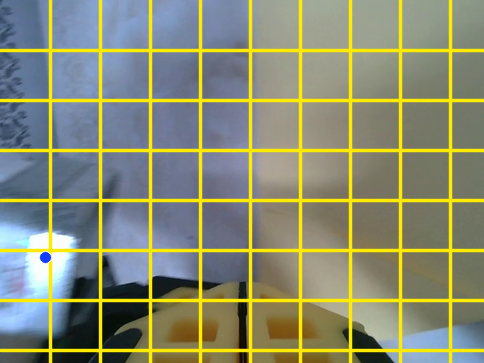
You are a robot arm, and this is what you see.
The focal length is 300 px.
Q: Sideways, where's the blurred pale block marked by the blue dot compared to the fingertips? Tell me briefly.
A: Something like 53 millimetres to the left.
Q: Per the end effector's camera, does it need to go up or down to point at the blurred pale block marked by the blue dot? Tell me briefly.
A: Move the hand up.
